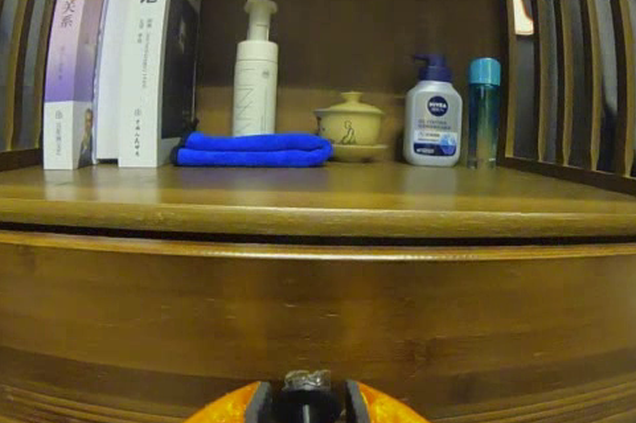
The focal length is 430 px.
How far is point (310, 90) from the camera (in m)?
0.488
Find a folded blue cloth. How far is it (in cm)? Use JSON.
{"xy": [254, 150], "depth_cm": 35.5}
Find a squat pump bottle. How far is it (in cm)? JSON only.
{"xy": [431, 118], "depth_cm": 42.1}
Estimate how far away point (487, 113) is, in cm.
42.6
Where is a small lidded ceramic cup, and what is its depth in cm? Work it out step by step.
Pixel: (349, 120)
Edges: (317, 128), (383, 126)
Size in pixels = sqrt((383 - 317)^2 + (128 - 126)^2) = 66 px
Physical size: about 6.6 cm
Depth = focal length * physical size / size in pixels = 430 * 6.6 / 66 = 43.0 cm
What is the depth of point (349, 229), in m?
0.177
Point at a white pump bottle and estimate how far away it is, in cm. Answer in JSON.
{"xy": [257, 70], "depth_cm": 38.6}
